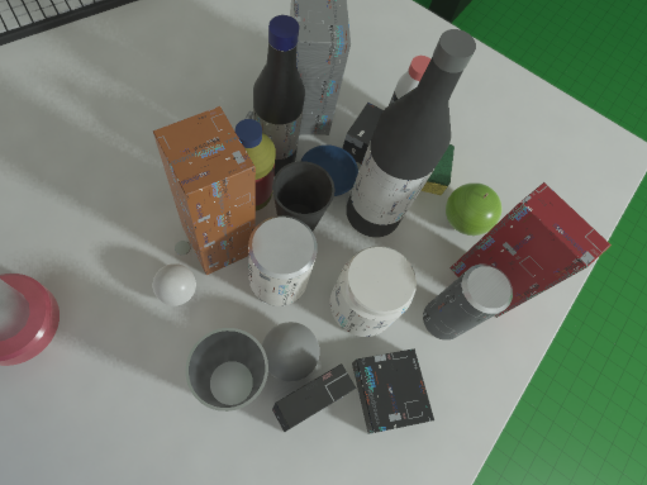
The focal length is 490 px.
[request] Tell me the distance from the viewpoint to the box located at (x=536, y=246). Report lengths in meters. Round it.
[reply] ~0.51 m
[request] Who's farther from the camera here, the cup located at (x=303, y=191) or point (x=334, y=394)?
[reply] The cup located at (x=303, y=191)
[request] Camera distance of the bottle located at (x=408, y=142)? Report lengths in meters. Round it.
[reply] ~0.48 m
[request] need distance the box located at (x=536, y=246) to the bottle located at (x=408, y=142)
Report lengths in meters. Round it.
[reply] ~0.17 m
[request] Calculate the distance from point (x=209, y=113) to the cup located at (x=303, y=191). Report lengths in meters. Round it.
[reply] ~0.21 m
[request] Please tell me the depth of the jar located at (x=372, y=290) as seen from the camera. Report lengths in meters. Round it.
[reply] ~0.52 m
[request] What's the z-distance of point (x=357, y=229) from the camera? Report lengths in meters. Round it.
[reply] ~0.66 m
